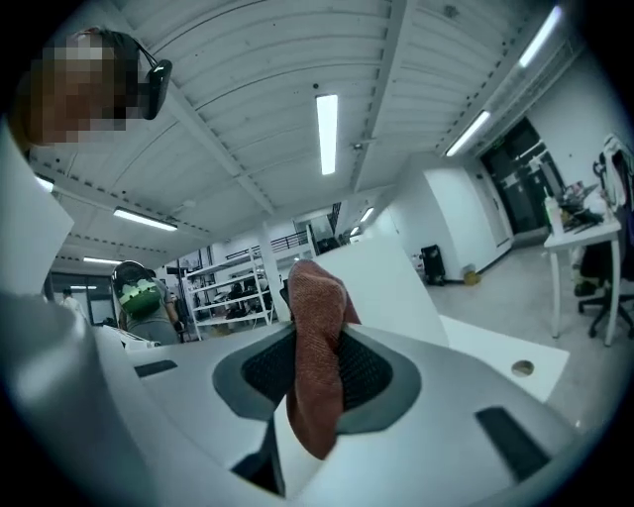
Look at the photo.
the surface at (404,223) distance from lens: 3641 mm.
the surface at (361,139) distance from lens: 2035 mm.
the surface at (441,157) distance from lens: 2465 mm.
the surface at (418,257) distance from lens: 3192 mm.
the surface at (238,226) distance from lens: 3494 mm.
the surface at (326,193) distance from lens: 3471 mm.
